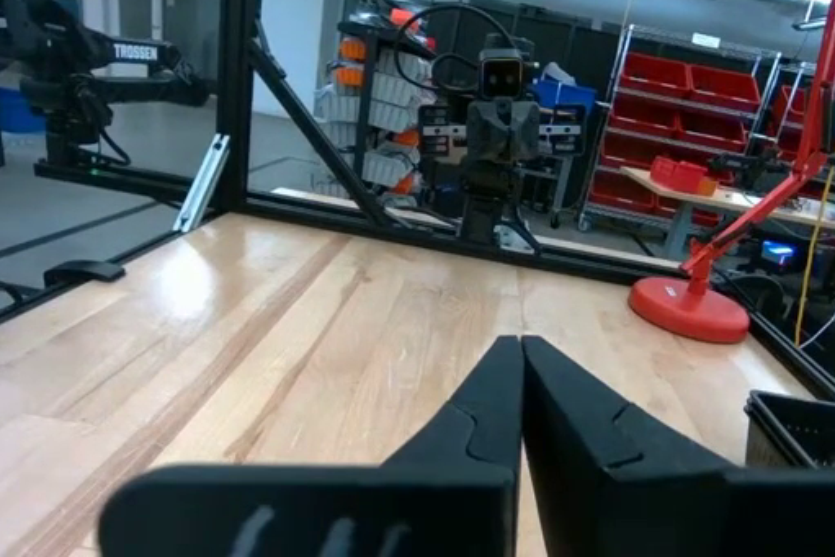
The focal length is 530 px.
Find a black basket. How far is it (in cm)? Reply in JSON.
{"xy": [814, 435], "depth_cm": 37.8}
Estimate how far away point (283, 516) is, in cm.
3.5
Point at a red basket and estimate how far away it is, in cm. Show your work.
Position in the image: (657, 75)
Opposite edges: (625, 69), (689, 82)
Size in pixels = sqrt((689 - 625)^2 + (82 - 69)^2) = 65 px
Physical size ≈ 51.8 cm
Depth = focal length * physical size / size in pixels = 530 * 51.8 / 65 = 422.4 cm
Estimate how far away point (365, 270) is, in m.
0.64
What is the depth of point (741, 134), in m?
4.29
